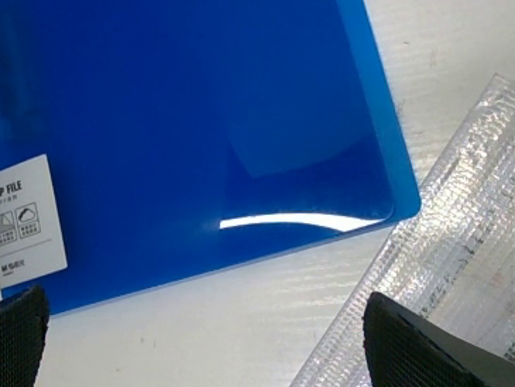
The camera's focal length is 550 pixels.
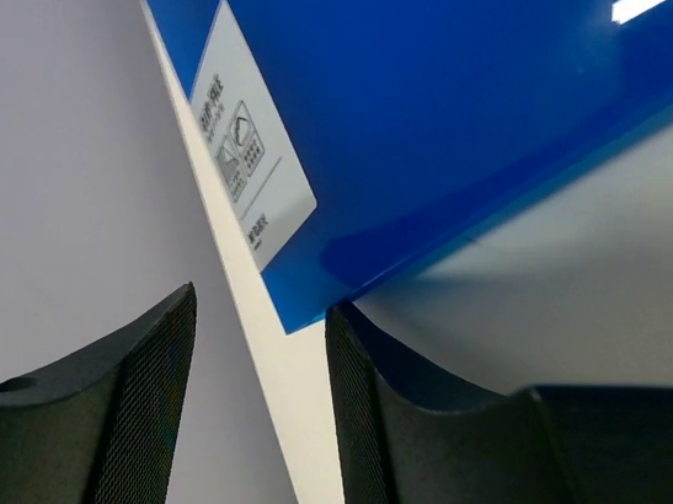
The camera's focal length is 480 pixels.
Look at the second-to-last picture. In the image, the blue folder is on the left.
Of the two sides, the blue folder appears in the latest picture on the right.
